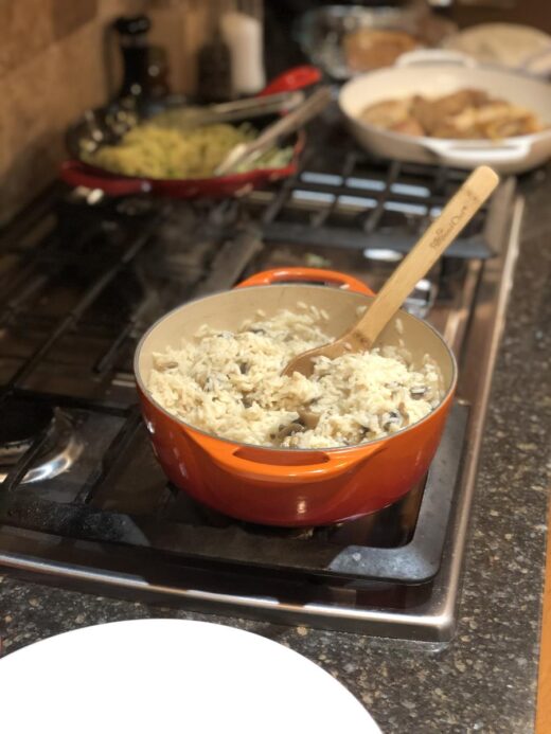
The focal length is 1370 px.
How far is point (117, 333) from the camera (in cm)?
134.8
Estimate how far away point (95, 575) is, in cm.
110.4
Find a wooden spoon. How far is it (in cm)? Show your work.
Location: (404, 278)
Edge pixels: (300, 415), (493, 172)
Apparent size = sqrt((493 - 300)^2 + (415 - 172)^2) = 310 px
True size: about 26.7 cm
Depth = focal length * true size / apparent size = 1370 * 26.7 / 310 = 118.0 cm
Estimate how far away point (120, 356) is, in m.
1.315
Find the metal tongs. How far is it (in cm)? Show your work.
Location: (241, 109)
Edge pixels: (169, 113), (303, 99)
Apparent size = sqrt((303 - 169)^2 + (113 - 99)^2) = 135 px
True size: about 16.6 cm
Depth = focal length * true size / apparent size = 1370 * 16.6 / 135 = 168.5 cm
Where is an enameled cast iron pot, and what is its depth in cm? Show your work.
Location: (290, 468)
Edge pixels: (138, 382), (437, 446)
Apparent size = sqrt((437 - 138)^2 + (446 - 382)^2) = 306 px
True size: about 24.2 cm
Depth = focal length * true size / apparent size = 1370 * 24.2 / 306 = 108.3 cm
